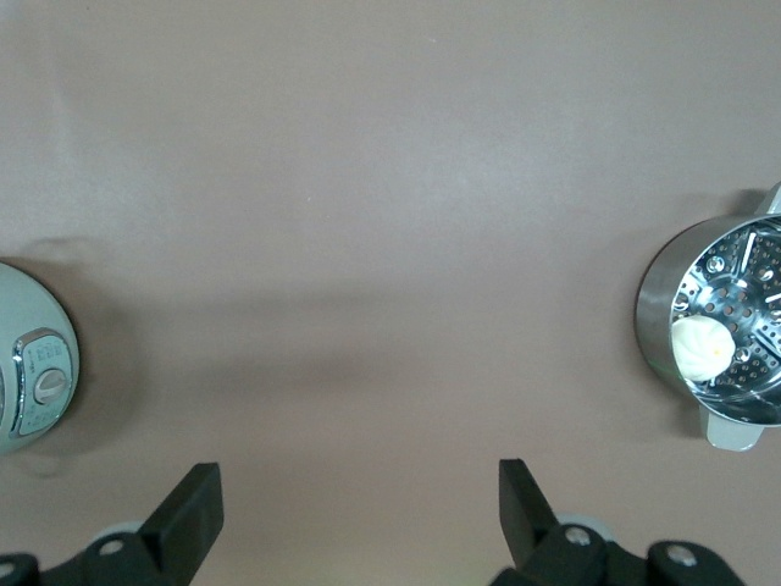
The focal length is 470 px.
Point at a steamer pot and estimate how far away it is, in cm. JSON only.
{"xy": [668, 293], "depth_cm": 52.7}
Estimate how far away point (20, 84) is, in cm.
56.4
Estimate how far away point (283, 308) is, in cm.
59.9
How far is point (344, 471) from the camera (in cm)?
63.1
